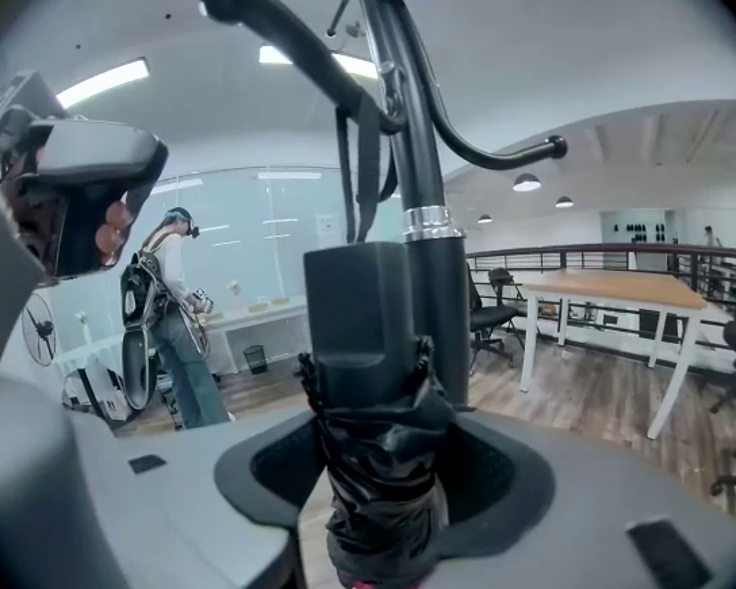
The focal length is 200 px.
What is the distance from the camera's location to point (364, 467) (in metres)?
0.072

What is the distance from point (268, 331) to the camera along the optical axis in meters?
2.290

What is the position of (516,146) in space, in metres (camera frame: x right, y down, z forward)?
(1.612, -1.667, 1.669)

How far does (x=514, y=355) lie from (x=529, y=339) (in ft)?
2.241

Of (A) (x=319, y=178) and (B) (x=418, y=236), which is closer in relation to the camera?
(B) (x=418, y=236)

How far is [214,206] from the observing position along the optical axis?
6.568 ft

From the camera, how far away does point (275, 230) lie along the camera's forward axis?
2.329 meters

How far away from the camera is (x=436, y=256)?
122 millimetres

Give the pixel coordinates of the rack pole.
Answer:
[414, 140]

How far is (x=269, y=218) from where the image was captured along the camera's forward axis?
228.9 cm

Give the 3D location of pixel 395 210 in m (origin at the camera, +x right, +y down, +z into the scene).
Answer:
(0.420, -1.303, 3.024)

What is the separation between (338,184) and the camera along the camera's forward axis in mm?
2629

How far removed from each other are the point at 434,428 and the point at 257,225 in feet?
8.844

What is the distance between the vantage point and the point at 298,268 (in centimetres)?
247.5

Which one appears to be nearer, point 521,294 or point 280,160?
point 521,294

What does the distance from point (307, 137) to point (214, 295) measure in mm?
2328

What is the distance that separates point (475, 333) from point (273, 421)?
6.437ft

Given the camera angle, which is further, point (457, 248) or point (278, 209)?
point (278, 209)
